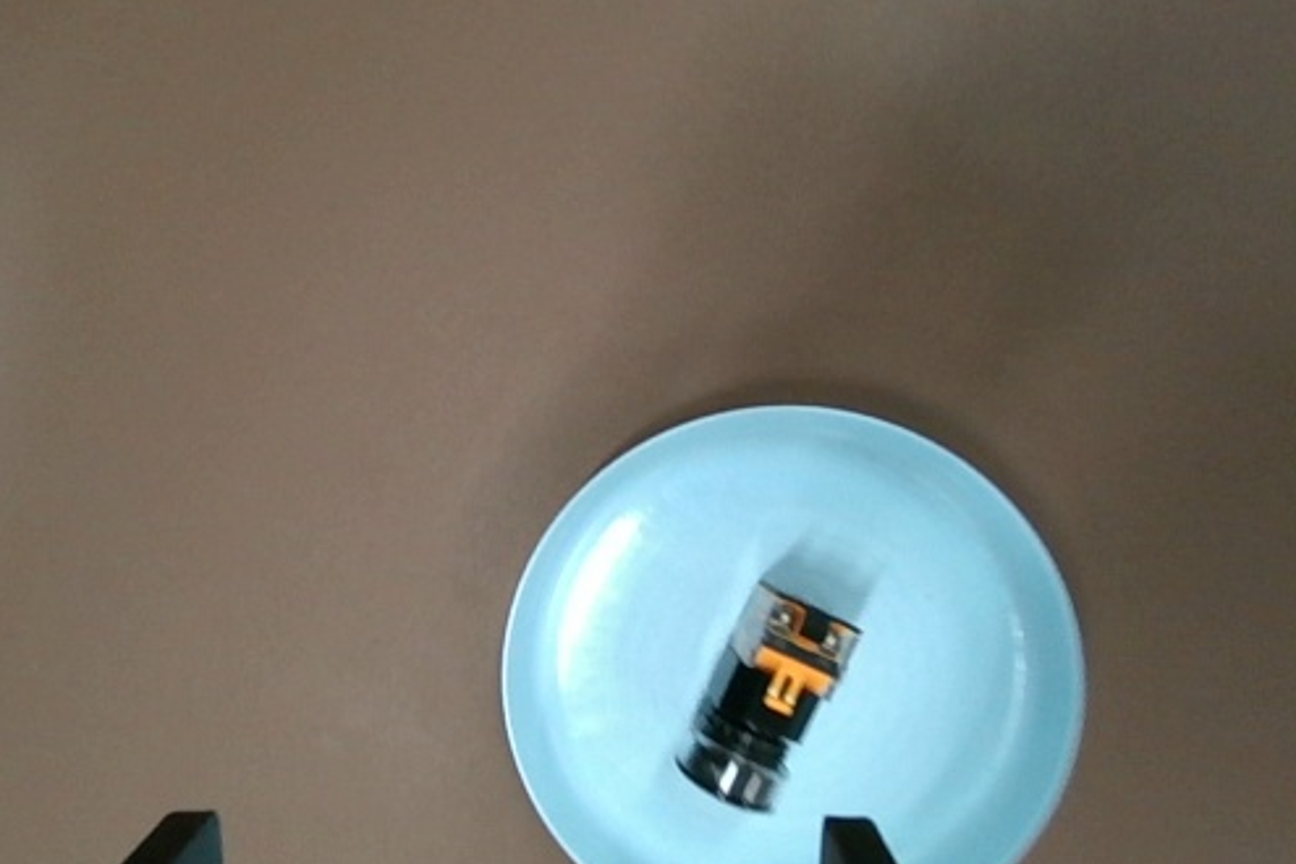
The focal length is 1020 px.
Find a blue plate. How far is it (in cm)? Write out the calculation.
Pixel: (949, 734)
Opposite edges: (517, 757), (1065, 598)
Span in pixels = √((1065 − 517)² + (757 − 598)²) = 571 px
Physical span ≈ 18.3 cm
Depth = focal length × physical span / span in pixels = 1020 × 18.3 / 571 = 32.7 cm
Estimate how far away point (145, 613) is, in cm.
37.2
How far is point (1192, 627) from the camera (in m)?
0.325
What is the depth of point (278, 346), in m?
0.352
